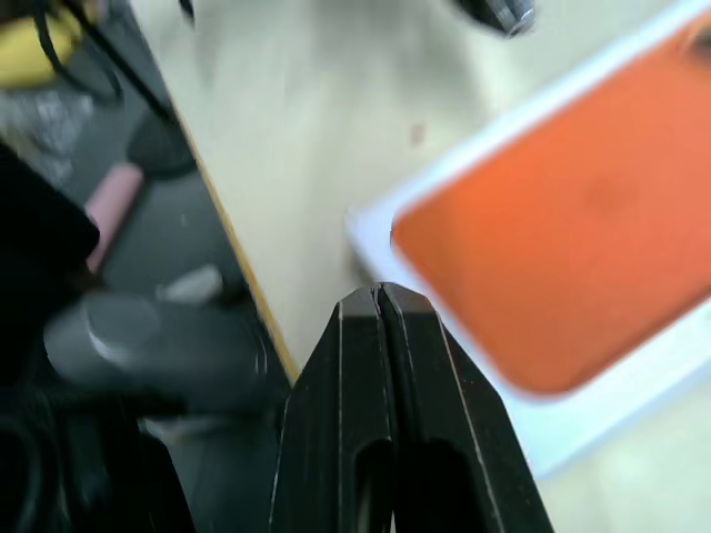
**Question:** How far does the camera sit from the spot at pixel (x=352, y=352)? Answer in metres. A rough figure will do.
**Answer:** Roughly 0.07 m from the viewpoint.

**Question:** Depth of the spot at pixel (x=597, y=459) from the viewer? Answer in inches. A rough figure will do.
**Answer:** 5 in.

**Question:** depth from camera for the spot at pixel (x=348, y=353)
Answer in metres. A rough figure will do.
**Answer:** Looks like 0.07 m.

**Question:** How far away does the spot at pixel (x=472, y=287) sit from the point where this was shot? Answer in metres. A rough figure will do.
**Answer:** It's 0.14 m away.

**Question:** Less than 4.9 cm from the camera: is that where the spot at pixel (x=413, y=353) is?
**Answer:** No.

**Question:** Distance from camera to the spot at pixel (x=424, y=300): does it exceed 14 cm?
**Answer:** No.

